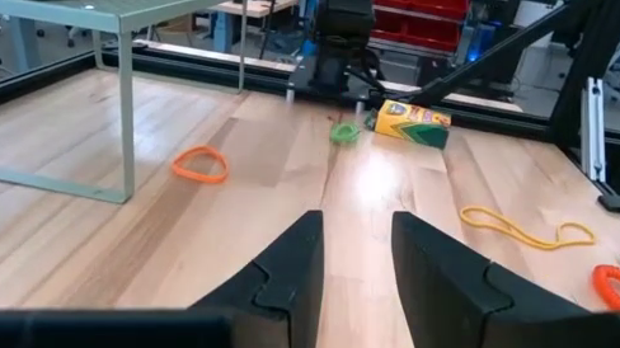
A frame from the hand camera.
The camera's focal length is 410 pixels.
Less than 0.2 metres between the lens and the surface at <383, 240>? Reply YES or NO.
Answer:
NO.
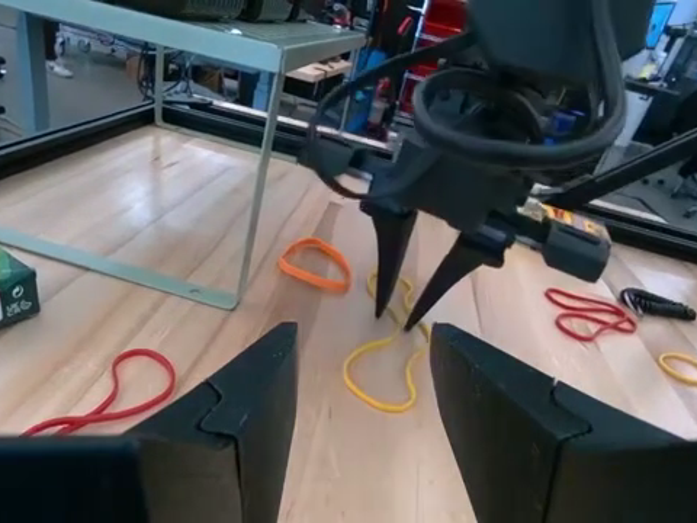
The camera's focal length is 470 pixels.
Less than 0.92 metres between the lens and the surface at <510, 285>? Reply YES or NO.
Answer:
YES.
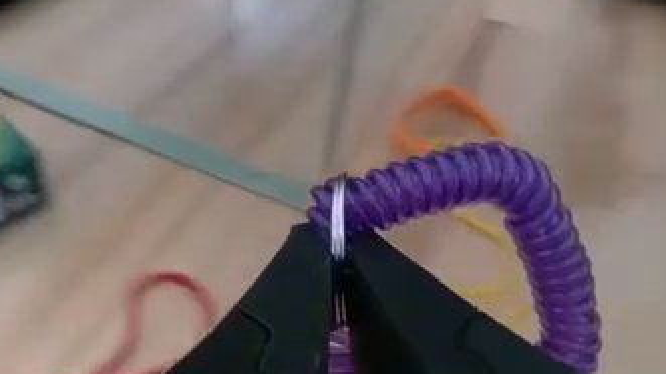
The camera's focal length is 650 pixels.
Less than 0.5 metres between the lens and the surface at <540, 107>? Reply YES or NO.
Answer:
YES.
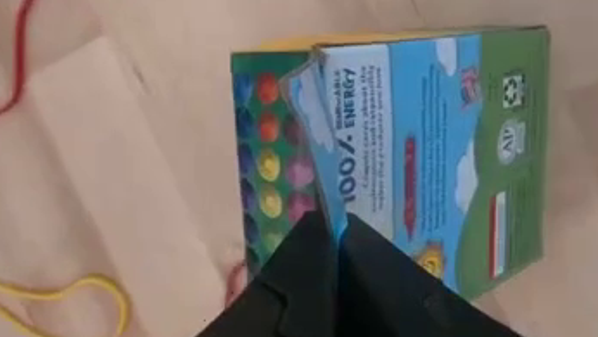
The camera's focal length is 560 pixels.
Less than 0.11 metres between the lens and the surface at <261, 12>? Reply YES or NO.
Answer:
NO.
